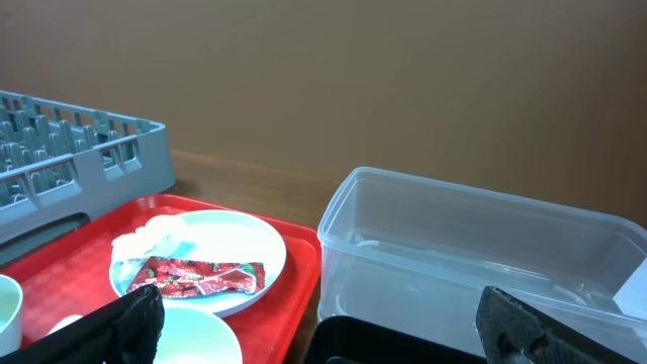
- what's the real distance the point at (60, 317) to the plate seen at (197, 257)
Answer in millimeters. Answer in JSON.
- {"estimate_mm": 132}
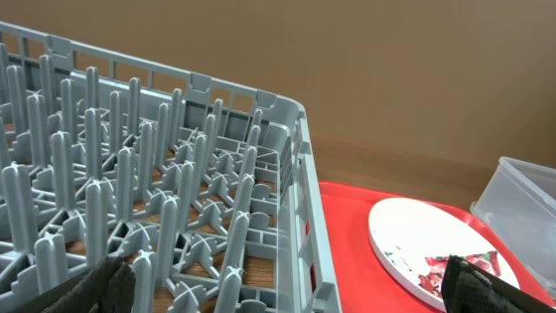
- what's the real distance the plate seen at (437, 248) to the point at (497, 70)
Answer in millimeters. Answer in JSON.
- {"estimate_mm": 430}
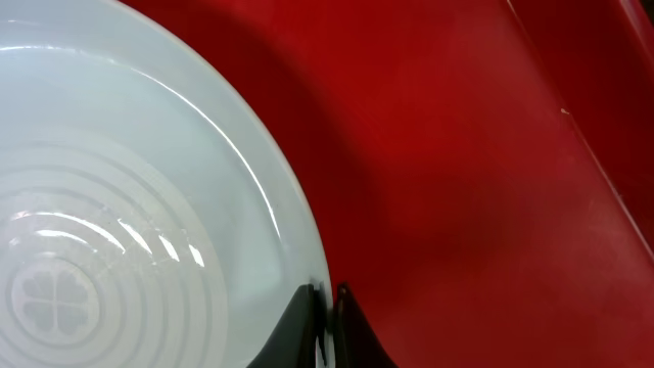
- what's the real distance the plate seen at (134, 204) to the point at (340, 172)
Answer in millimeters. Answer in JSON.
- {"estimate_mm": 67}
